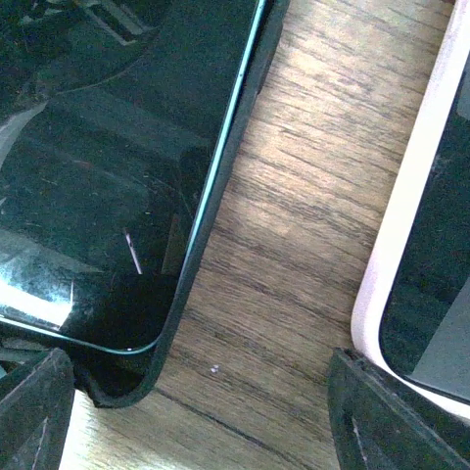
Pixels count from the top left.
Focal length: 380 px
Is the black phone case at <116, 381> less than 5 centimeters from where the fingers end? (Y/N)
Y.
